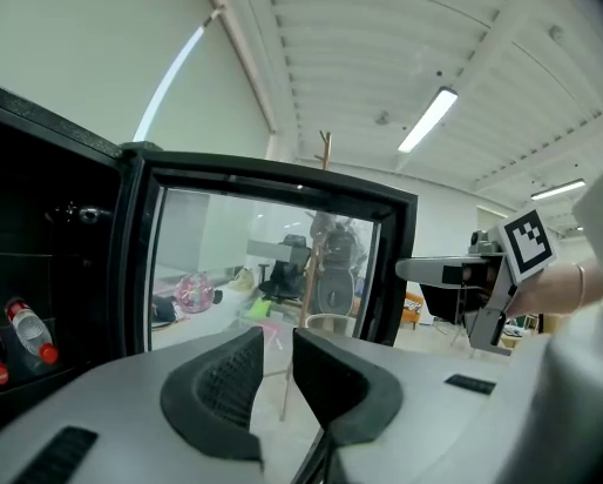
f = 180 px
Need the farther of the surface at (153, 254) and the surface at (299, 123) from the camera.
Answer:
the surface at (299, 123)
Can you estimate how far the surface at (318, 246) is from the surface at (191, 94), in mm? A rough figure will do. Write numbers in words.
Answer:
one thousand two hundred ninety-three millimetres
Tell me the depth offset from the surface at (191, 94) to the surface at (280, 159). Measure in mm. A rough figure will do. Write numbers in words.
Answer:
one thousand five hundred ninety-one millimetres
